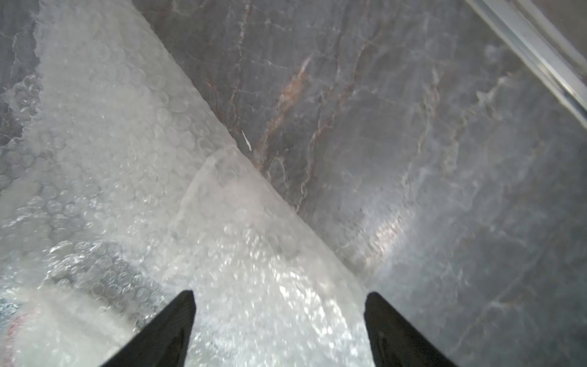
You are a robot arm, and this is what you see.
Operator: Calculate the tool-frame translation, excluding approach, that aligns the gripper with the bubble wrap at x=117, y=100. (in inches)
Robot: 5.2 in left, then 2.8 in up
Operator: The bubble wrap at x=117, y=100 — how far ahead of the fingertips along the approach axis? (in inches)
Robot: 4.1 in
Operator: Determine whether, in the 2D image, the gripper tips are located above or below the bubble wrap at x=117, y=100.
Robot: below
